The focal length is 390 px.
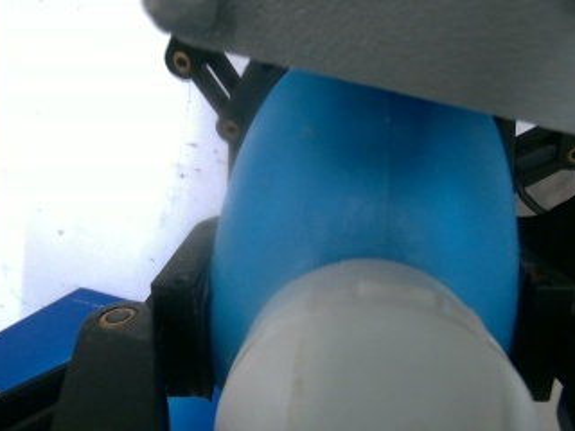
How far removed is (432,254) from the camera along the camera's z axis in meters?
0.067

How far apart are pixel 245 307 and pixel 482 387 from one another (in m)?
0.042

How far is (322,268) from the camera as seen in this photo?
66mm

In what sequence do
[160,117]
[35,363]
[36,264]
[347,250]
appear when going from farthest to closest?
[36,264] → [160,117] → [35,363] → [347,250]

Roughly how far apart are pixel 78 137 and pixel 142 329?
14.84 inches

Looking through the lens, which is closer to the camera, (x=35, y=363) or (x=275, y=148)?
(x=275, y=148)

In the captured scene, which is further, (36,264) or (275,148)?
(36,264)

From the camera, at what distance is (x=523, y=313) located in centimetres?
7.6

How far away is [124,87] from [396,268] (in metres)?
0.370

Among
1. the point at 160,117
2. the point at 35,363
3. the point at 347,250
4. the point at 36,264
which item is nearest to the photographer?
the point at 347,250

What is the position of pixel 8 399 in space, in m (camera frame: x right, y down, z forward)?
(-0.045, 0.030, 0.064)

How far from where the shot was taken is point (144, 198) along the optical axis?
38.9 centimetres

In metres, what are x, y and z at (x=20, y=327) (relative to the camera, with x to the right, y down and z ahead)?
(-0.230, 0.097, 0.341)

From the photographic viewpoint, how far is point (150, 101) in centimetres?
36.6

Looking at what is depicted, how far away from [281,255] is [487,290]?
39 millimetres

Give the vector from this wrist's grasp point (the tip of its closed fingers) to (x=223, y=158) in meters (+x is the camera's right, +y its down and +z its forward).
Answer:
(-0.074, -0.060, 0.255)

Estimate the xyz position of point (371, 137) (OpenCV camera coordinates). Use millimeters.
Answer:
(15, -14, 70)

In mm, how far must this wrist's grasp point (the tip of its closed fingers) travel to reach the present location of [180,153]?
293

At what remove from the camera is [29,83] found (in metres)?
0.380

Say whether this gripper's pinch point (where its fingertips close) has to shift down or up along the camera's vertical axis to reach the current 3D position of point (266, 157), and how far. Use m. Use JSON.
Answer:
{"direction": "up", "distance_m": 0.018}

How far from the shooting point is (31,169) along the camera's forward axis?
0.401 m

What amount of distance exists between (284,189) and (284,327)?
1.08 inches

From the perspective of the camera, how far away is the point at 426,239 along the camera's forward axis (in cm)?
6.8

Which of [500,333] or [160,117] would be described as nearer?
[500,333]

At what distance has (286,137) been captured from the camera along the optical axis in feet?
0.244

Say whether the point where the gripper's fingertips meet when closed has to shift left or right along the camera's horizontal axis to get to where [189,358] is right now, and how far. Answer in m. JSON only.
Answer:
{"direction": "left", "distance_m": 0.034}

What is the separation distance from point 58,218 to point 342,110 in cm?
41.9
